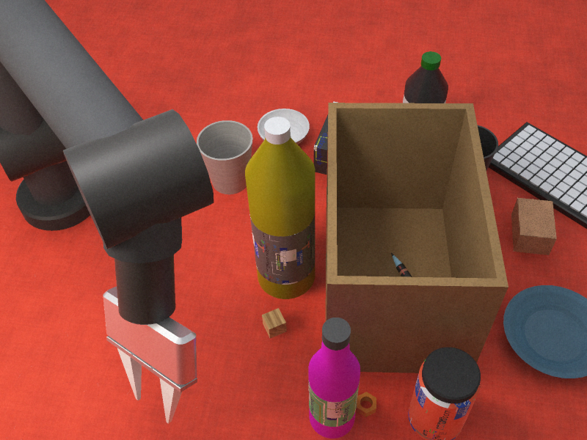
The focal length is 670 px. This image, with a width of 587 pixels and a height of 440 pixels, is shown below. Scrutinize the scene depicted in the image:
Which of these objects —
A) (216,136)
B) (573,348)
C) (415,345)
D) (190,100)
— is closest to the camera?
(415,345)

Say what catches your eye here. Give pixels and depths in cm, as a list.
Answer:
- bottle [333, 381]: 74.2 cm
- cup [224, 147]: 112.5 cm
- box [533, 226]: 101.0 cm
- nut [369, 399]: 88.3 cm

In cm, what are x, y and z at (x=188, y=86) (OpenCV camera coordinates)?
(-20.5, -26.0, 129.7)

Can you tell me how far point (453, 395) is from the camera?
0.748 metres

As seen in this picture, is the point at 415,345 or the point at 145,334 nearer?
the point at 145,334

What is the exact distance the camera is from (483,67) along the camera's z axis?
130.9 centimetres

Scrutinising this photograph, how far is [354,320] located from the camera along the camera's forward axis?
0.808 m

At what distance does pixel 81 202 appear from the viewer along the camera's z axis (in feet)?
3.520

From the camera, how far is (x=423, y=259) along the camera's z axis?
1.026m

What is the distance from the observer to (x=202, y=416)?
883 millimetres

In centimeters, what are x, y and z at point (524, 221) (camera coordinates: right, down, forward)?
(35.2, 0.2, 101.6)

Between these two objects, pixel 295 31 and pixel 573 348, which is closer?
pixel 573 348

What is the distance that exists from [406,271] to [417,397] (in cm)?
23.8

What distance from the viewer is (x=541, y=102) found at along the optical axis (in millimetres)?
1243

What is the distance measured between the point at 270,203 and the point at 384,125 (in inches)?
9.13

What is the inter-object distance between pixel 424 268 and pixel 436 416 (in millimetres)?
280

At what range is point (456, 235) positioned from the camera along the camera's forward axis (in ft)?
3.180

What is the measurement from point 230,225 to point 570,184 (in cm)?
56.0
